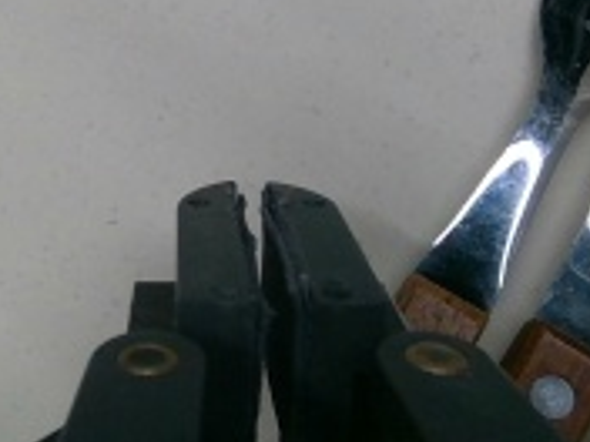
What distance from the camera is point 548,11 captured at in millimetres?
129

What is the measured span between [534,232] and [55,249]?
0.079 metres

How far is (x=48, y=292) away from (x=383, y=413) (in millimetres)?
70

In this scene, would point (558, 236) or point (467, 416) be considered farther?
point (558, 236)

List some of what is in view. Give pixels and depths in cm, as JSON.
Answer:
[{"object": "fork", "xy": [581, 35], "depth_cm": 12.9}]

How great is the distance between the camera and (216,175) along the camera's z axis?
0.124 m

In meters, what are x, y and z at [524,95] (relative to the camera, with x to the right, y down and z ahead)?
(0.038, -0.021, 0.127)

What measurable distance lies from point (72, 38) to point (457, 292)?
8.0 centimetres

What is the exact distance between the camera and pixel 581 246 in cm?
11.9

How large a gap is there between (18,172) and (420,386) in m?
0.085

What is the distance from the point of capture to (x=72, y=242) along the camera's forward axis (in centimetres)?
12.1

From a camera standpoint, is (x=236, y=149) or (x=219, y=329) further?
(x=236, y=149)

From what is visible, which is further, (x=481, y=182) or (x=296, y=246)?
(x=481, y=182)

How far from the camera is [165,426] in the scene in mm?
60

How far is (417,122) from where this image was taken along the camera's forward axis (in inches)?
4.97

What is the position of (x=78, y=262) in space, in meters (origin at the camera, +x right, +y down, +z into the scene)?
(-0.037, 0.007, 0.121)

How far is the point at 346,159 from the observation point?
0.125 meters

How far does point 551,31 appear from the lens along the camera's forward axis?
0.129 metres
